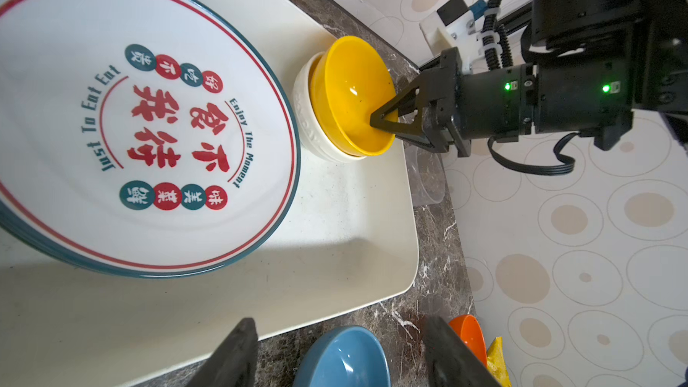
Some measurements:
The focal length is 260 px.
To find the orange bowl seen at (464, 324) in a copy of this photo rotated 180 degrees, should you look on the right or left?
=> left
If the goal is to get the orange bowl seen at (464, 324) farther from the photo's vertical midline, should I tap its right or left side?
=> left
